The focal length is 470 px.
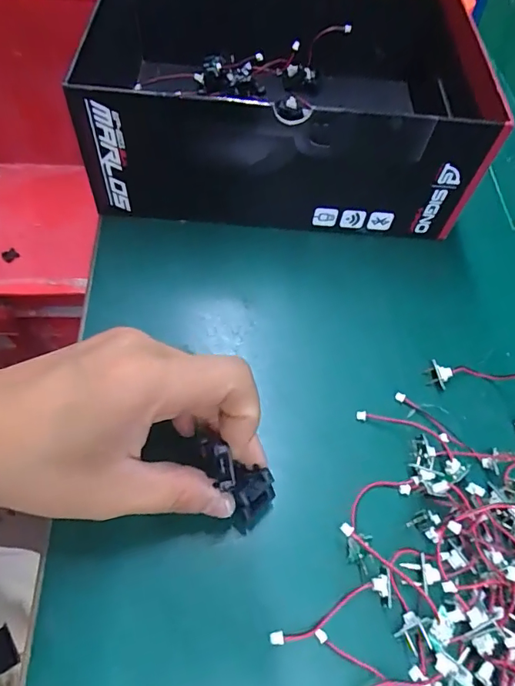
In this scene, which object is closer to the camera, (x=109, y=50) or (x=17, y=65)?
(x=109, y=50)

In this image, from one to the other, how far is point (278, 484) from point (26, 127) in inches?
34.92

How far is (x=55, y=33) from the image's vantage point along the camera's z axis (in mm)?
715

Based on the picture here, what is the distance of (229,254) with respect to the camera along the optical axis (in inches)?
12.88

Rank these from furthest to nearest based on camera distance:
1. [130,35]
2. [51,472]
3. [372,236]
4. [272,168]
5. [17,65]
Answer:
1. [17,65]
2. [130,35]
3. [372,236]
4. [272,168]
5. [51,472]

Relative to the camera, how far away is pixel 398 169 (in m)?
0.276

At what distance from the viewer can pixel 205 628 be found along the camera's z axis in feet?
0.657

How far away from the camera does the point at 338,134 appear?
0.256m

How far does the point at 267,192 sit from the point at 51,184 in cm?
72.7

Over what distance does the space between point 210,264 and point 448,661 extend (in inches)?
10.14

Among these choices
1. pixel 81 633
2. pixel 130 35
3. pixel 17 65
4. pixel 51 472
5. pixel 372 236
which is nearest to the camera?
pixel 51 472

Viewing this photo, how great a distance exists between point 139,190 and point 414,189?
172 millimetres

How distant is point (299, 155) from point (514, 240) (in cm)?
17.2

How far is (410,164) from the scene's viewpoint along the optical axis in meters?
0.272

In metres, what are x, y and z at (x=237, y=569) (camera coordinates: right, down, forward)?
(-0.009, 0.102, 0.213)

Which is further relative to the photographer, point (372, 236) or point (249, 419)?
point (372, 236)

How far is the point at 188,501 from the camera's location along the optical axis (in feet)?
0.634

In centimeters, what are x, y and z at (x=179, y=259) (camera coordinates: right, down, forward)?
(-5.7, -6.1, 33.8)

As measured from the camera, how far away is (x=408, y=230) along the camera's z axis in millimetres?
317

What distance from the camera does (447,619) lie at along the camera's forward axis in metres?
0.200

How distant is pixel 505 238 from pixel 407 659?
0.875 ft

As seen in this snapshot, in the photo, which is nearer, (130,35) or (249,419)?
(249,419)

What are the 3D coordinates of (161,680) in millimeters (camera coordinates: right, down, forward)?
(-38, 134, 188)
